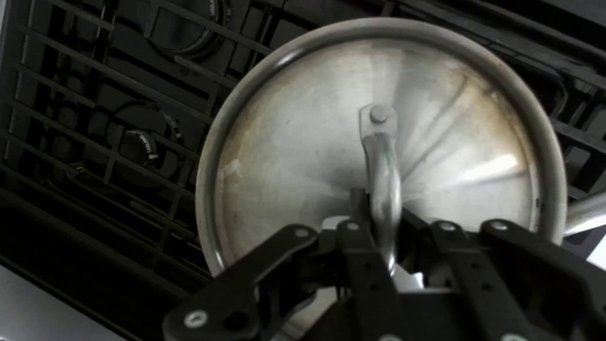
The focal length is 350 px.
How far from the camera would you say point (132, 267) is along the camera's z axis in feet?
1.63

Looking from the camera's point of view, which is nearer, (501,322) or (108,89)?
(501,322)

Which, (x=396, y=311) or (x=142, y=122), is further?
(x=142, y=122)

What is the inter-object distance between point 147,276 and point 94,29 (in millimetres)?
340

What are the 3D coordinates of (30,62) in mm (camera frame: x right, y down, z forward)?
(-374, -149, 474)

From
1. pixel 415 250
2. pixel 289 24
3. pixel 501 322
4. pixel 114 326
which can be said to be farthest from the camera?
pixel 114 326

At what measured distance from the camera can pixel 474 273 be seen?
93 mm

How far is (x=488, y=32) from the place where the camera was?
0.34 m

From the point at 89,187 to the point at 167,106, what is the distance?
17.8cm

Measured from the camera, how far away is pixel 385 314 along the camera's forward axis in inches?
3.03

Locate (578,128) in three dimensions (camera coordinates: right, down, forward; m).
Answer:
(0.297, -0.047, 0.377)

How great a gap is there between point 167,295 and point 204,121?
25.2 centimetres

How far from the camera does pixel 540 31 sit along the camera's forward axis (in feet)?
1.20

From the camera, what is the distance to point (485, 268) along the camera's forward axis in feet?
0.30

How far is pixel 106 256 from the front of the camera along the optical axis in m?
0.50

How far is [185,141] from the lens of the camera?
458mm

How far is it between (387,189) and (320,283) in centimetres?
4.9
